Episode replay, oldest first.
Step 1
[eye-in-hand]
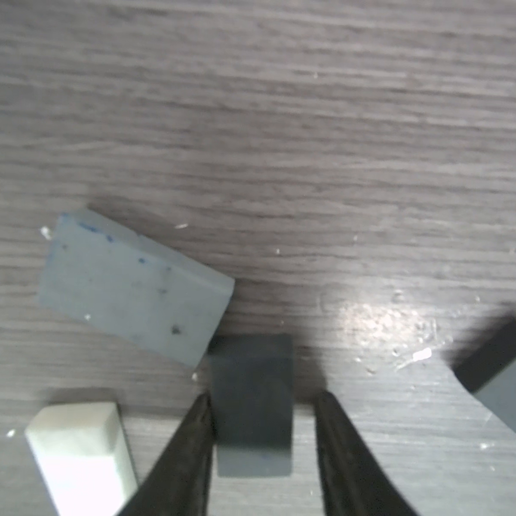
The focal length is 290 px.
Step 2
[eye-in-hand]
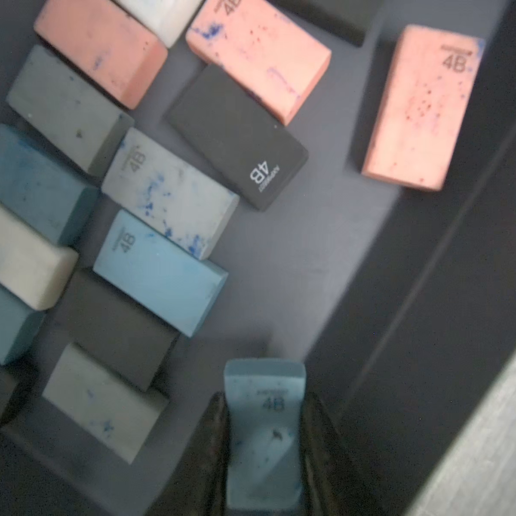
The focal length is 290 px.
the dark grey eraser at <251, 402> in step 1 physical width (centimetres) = 2.3
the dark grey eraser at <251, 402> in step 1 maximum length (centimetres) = 4.1
